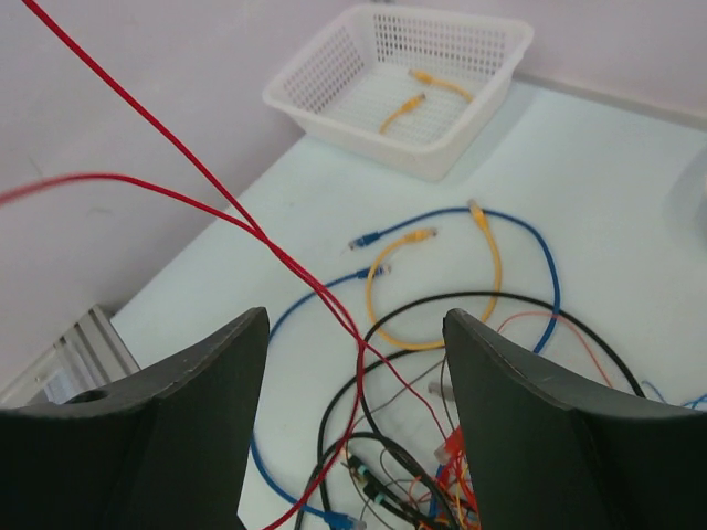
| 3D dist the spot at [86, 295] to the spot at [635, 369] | 29.8 inches. |
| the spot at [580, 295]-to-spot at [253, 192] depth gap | 10.2 inches. |
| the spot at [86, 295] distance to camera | 27.0 inches. |
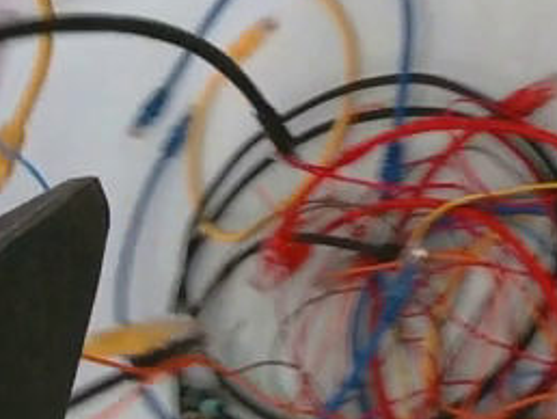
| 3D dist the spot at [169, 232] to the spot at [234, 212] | 2.6 inches. |
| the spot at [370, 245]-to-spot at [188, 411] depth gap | 3.0 inches. |
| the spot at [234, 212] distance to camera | 23.0 inches. |
